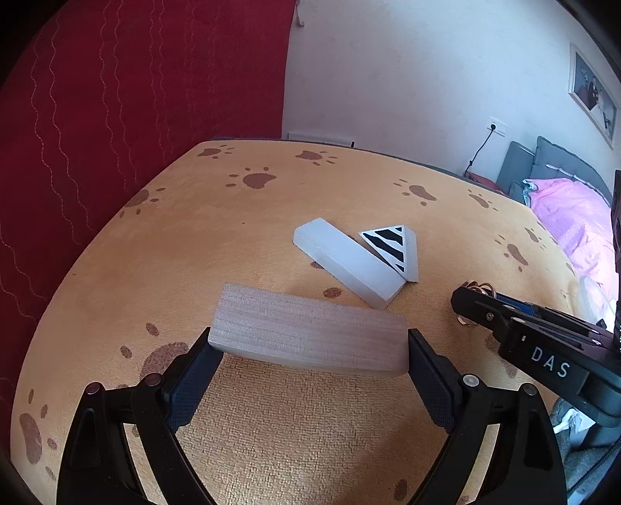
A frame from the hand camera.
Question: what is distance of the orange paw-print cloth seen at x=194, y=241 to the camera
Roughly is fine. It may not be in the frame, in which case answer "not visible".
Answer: It's 19 centimeters away.

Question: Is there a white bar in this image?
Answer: yes

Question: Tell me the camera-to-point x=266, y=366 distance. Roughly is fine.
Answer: Maybe 12 centimeters.

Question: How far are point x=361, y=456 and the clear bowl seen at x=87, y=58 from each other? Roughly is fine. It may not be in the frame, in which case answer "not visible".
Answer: not visible

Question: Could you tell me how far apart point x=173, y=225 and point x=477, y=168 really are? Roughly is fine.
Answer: My estimate is 176 centimeters.

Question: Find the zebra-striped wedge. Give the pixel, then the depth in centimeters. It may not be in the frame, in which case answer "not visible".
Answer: x=394, y=249, 17 centimeters

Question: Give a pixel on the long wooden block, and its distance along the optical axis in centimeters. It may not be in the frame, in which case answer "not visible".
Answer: x=309, y=334, 10 centimeters

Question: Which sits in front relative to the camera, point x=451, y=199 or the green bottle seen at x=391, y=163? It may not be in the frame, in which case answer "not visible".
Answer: not visible

